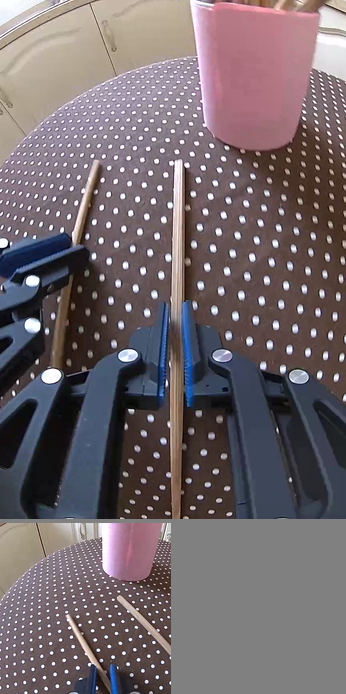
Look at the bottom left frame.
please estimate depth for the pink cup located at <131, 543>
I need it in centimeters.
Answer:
Approximately 15.4 cm
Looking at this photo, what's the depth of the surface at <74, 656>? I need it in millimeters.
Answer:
Approximately 133 mm
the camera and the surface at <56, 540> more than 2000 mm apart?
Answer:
No
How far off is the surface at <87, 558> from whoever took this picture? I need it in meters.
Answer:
Approximately 0.244 m
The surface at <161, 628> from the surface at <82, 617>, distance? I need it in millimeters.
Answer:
Approximately 93 mm
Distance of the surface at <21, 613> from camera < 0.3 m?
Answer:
Yes
